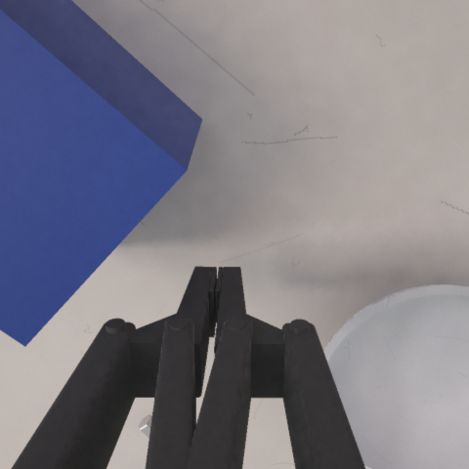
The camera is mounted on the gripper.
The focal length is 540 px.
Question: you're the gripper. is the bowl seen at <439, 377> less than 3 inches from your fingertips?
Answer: No.

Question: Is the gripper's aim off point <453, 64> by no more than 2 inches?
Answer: No.

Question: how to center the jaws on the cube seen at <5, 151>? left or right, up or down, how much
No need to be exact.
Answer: Lining the jaws up with the cube seen at <5, 151> requires a translation of 2 inches to the left and 2 inches up.

